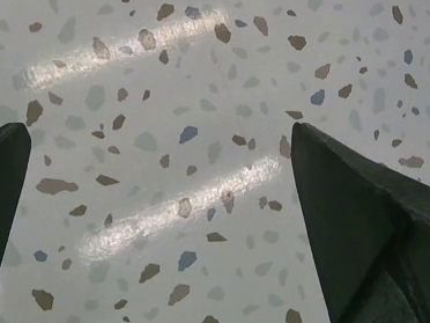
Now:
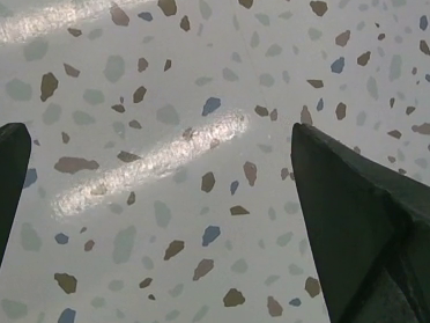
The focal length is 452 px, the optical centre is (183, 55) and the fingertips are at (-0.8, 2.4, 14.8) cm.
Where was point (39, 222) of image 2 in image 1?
[20, 239]
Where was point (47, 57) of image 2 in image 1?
[34, 86]
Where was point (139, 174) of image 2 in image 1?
[116, 197]
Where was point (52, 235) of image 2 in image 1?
[31, 252]
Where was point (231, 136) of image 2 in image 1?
[208, 163]
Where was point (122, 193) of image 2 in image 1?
[100, 215]
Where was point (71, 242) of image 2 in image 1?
[49, 260]
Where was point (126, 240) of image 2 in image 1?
[102, 260]
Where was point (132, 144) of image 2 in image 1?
[110, 168]
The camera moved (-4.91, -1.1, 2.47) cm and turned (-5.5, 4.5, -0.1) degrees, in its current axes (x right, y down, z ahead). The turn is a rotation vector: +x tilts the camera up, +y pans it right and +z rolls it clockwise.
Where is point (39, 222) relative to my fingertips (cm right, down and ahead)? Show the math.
Same point in image 1: (20, 239)
Lens distortion: small
Corrected for the turn = (20, 239) rotated by (5.5, -4.5, 0.1) degrees = (-15, 195)
Parallax in x = -15 - 39 = -54 px
Pixels from centre = -15 - 183 = -198 px
Depth = (focal length * move right - pixels from centre * move ahead) / parallax = (452 * (-4.91) - (-198) * 2.47) / (-54) = (-2219.32 - (-489.06)) / (-54) = -1730.26 / (-54) = 32.0 cm
Right of the camera = (x - centre x) * depth / focal length = (39 - 183) * 32.0 / 452 = -10.2 cm
Down from the camera = (y - centre y) * depth / focal length = (222 - 55) * 32.0 / 452 = 11.8 cm
From the fingertips = (right, down, depth) - fingertips = (-10.2, 11.8, 32.0) - (-0.8, 2.4, 14.8) = (-9.4, 9.4, 17.2) cm
Would the fingertips close on that exact spot? no
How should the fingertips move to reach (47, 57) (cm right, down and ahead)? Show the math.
Same point in image 1: (34, 86)
Lens distortion: small
Corrected for the turn = (34, 86) rotated by (5.5, -4.5, 0.1) degrees = (-6, 43)
Parallax in x = -6 - 47 = -53 px
Pixels from centre = -6 - 183 = -189 px
Depth = (focal length * move right - pixels from centre * move ahead) / parallax = (452 * (-4.91) - (-189) * 2.47) / (-53) = (-2219.32 - (-466.83)) / (-53) = -1752.49 / (-53) = 33.1 cm
Right of the camera = (x - centre x) * depth / focal length = (47 - 183) * 33.1 / 452 = -10.0 cm
Down from the camera = (y - centre y) * depth / focal length = (57 - 55) * 33.1 / 452 = 0.1 cm
From the fingertips = (right, down, depth) - fingertips = (-10.0, 0.1, 33.1) - (-0.8, 2.4, 14.8) = (-9.2, -2.3, 18.3) cm
Would the fingertips close on that exact spot? no
